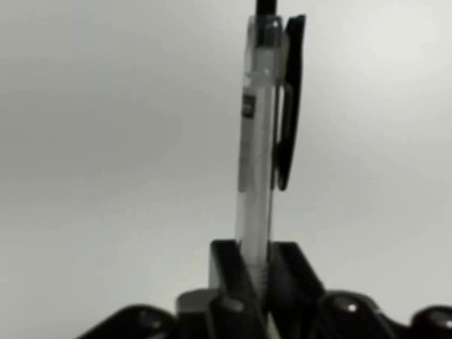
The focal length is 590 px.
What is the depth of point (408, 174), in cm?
40.5
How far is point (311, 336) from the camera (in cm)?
13.4
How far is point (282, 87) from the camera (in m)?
0.165
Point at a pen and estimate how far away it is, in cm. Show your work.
Position in the image: (256, 131)
Opposite edges: (240, 133), (294, 136)
Span in pixels = sqrt((294 - 240)**2 + (136 - 133)**2) = 54 px
Physical span ~ 1.6 cm
Depth = focal length * physical span / span in pixels = 590 * 1.6 / 54 = 17.5 cm
